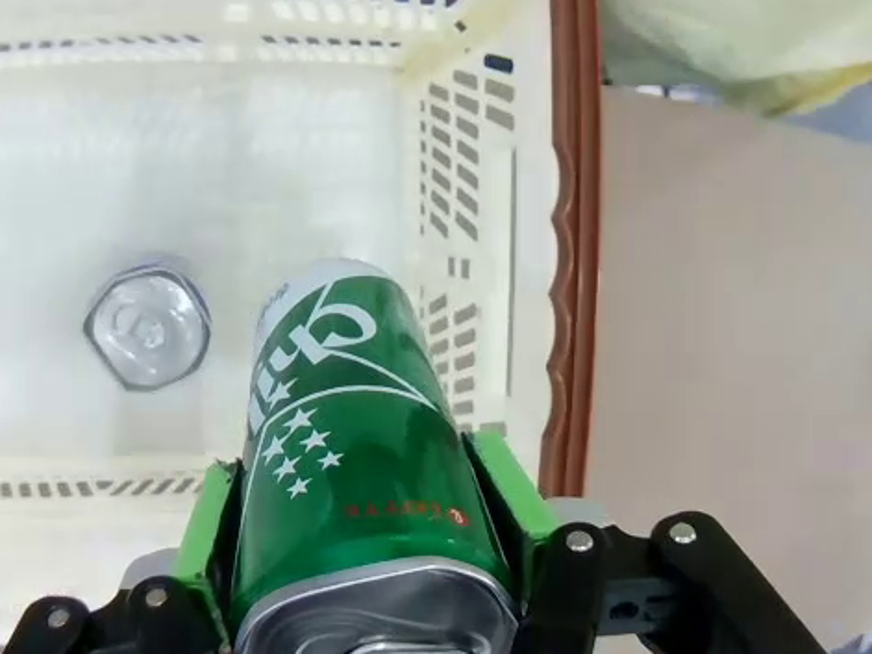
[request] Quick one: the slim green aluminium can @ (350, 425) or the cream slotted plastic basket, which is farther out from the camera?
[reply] The cream slotted plastic basket
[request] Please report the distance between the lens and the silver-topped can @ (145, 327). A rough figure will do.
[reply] 39 cm
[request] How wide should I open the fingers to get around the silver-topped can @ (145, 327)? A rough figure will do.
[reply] 7 cm
